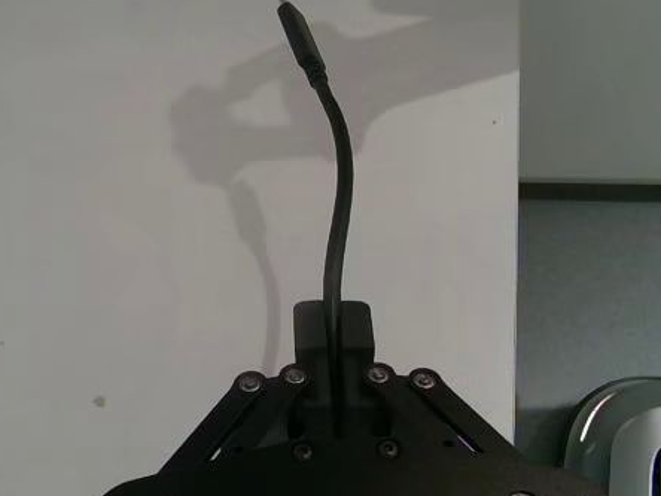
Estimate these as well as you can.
(1) How much distance separates the camera from the surface at (104, 36)? Use a full sentence.
Solution: The surface at (104, 36) sits 41.2 cm from the camera.
(2) Report the depth value at the surface at (541, 115). Use a full sentence.
Solution: The distance between the camera and the surface at (541, 115) comes out to 101.2 cm.
(3) please estimate depth for the surface at (468, 438)
Use a full sentence.
Solution: The scene depth at the surface at (468, 438) is 13.5 cm.
